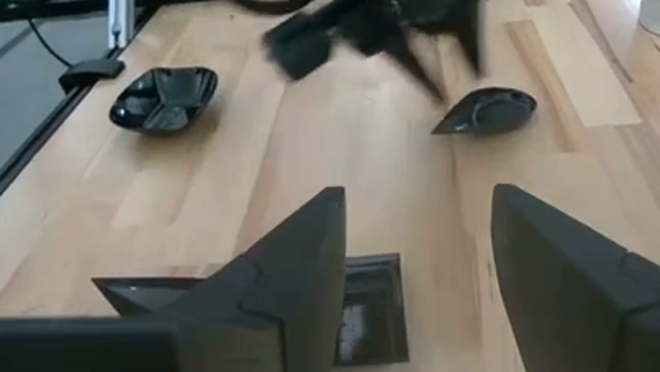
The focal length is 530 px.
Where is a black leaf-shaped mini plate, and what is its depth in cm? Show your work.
Location: (485, 113)
Edges: (449, 111), (534, 111)
Apparent size = 534 - 449 = 85 px
Physical size ≈ 6.2 cm
Depth = focal length × physical size / apparent size = 530 × 6.2 / 85 = 38.7 cm
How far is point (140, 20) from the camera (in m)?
0.629
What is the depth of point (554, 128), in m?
0.381
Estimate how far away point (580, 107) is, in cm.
39.7
